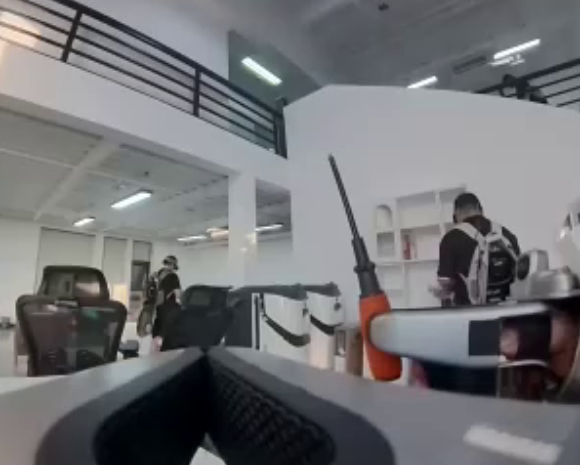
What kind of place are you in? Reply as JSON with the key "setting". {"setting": "large white indoor workspace with an upper railing"}
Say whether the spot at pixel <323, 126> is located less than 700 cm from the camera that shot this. yep
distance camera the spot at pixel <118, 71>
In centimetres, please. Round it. 224
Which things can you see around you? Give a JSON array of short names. ["screwdriver", "office chair", "people wearing backpacks", "white shelves", "black railing", "ceiling lights"]
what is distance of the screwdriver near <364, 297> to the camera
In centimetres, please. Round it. 21
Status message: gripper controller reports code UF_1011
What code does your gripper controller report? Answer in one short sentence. The gripper controller reports code UF_1011.
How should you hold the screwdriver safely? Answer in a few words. By the handle, tip pointed away from people.
